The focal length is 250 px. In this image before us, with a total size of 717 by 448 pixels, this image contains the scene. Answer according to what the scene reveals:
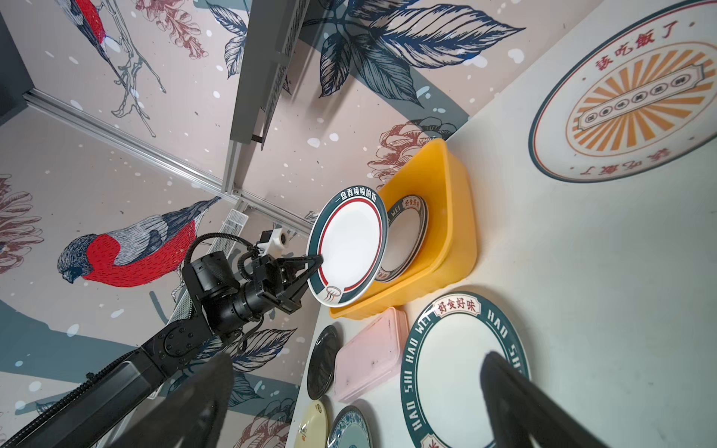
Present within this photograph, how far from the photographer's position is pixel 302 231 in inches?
37.13

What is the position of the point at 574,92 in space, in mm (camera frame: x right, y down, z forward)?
(271, -149, 312)

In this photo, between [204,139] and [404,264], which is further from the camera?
[204,139]

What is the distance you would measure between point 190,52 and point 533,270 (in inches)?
28.44

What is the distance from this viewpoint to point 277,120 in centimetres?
62.9

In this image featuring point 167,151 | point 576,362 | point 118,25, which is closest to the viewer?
point 576,362

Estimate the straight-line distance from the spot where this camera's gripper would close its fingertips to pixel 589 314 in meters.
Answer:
0.238

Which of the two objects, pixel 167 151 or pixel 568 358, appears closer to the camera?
pixel 568 358

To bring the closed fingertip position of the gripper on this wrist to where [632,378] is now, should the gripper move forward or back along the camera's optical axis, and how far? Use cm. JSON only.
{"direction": "forward", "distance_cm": 8.8}

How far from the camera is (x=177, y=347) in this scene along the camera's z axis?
0.351 m

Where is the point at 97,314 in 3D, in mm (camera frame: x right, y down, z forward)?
(-627, 213, 605)

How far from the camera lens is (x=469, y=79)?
46.4 centimetres

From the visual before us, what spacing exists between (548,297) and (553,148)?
17.1 cm

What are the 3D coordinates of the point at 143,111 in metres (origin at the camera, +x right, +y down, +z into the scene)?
(-0.579, -0.275, 0.679)

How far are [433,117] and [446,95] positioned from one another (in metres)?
0.049

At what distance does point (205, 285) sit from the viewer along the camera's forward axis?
40.5 centimetres

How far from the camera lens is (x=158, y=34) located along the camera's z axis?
52.0 cm

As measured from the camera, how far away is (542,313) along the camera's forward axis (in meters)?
0.250

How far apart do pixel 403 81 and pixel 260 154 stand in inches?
17.60

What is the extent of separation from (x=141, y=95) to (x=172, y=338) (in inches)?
24.20

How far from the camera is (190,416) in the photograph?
0.234 ft

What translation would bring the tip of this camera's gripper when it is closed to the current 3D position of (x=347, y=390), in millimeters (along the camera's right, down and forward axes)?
(-17, 228, 345)

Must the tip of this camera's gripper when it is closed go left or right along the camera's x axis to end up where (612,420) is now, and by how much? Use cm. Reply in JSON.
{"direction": "right", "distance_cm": 18.7}

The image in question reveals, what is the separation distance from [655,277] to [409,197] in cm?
36.3

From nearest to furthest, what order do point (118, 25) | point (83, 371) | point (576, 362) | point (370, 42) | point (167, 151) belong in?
point (576, 362)
point (370, 42)
point (118, 25)
point (83, 371)
point (167, 151)

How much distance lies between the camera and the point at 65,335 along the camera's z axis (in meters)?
0.568

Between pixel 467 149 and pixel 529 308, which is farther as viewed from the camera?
pixel 467 149
